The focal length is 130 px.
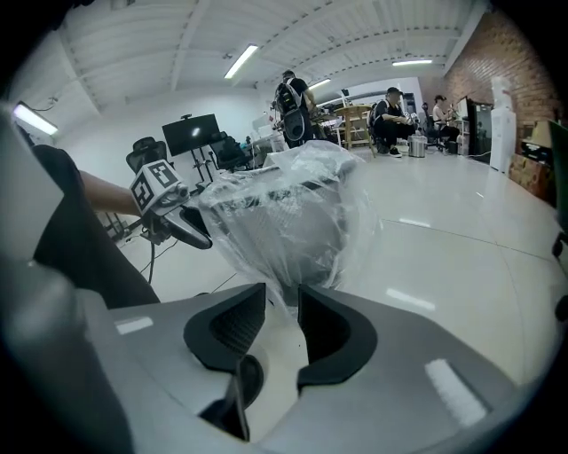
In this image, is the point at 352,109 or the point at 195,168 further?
the point at 195,168

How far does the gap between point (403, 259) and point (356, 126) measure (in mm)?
5410

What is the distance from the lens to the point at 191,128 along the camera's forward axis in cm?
221.1

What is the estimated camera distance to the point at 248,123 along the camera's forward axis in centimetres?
345.4

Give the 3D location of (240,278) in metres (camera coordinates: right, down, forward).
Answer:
(-0.130, 0.173, 0.384)

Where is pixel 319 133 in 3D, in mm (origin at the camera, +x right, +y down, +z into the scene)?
(1081, -2698, 3532)

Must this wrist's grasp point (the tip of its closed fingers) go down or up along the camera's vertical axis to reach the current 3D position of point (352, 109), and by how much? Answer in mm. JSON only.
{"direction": "up", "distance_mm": 1470}

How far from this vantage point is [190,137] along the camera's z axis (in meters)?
2.266

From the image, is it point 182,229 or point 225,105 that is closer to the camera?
point 182,229

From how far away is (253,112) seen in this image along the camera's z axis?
3433 millimetres

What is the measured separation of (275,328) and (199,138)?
11.564 ft

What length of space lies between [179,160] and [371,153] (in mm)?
4016

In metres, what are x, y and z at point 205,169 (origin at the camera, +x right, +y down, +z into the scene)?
(-1.895, -1.292, 2.874)

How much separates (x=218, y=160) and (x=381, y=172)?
2889 millimetres

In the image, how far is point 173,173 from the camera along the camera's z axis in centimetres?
22.1

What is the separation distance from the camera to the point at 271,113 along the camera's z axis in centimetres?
339.7

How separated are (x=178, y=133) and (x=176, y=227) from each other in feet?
10.930

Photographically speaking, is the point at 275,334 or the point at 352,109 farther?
the point at 352,109

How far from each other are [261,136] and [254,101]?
1.934m

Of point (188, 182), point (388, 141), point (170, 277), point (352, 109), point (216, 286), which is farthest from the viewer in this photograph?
point (188, 182)

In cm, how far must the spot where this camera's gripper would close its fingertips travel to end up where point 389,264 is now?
34.2

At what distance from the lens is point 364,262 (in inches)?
12.60

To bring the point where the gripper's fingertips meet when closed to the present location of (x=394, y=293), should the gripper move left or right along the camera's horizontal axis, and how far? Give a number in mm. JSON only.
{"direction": "right", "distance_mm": 250}

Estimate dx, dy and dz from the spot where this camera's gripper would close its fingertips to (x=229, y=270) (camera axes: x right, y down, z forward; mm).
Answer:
(-177, 112, 318)

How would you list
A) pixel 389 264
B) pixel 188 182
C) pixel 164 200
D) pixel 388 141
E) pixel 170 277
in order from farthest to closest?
pixel 188 182 → pixel 388 141 → pixel 170 277 → pixel 389 264 → pixel 164 200

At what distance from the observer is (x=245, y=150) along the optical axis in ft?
11.160

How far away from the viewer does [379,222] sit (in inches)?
17.25
